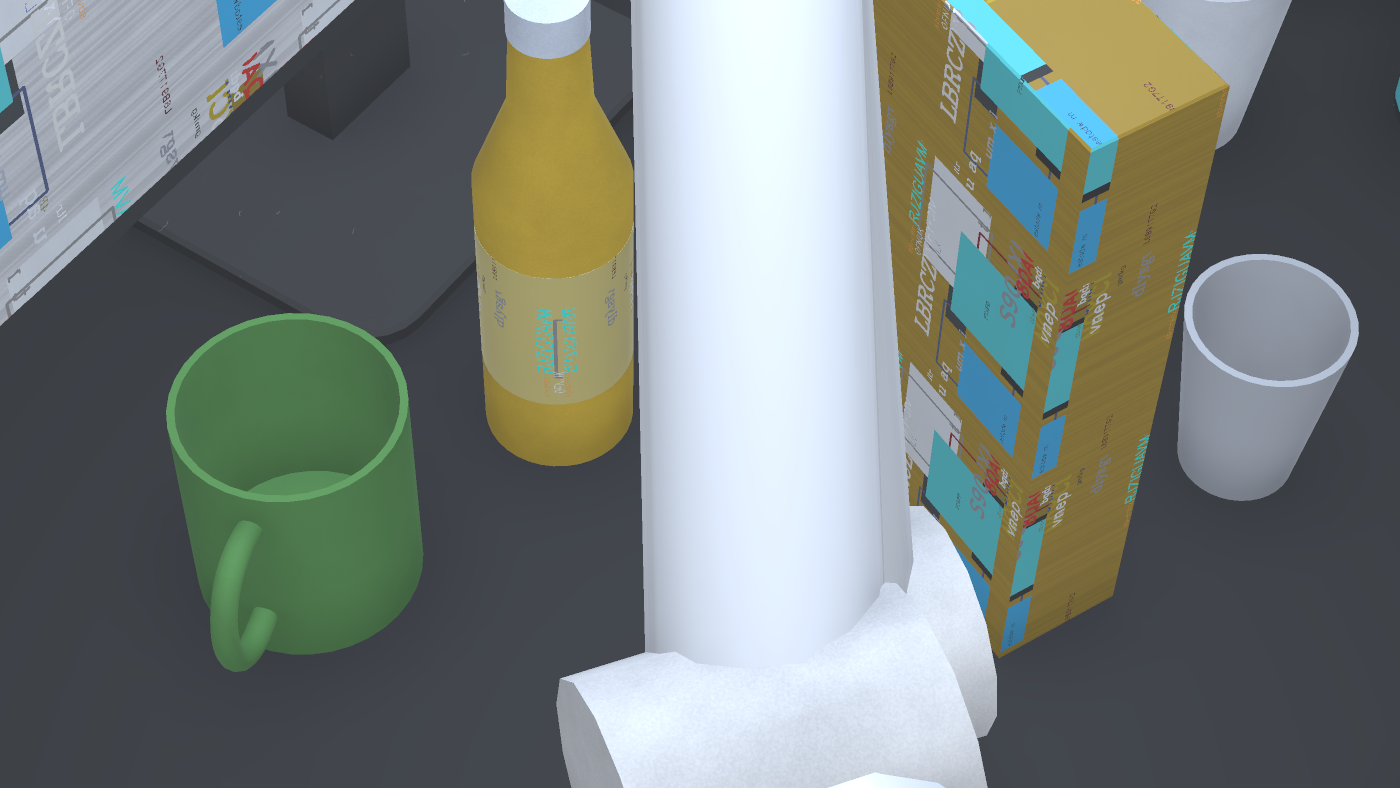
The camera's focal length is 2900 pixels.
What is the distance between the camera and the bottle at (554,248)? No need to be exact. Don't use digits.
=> one hundred six centimetres
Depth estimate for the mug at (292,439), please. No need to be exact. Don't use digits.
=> one hundred thirteen centimetres
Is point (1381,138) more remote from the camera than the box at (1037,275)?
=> yes
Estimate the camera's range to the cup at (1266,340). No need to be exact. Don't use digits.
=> one hundred fifteen centimetres
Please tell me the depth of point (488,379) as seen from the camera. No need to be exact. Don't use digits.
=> one hundred fourteen centimetres
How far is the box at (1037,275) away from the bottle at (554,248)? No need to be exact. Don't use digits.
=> twenty centimetres
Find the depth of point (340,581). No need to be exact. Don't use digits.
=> one hundred seven centimetres
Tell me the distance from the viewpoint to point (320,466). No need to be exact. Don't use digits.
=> one hundred fifteen centimetres
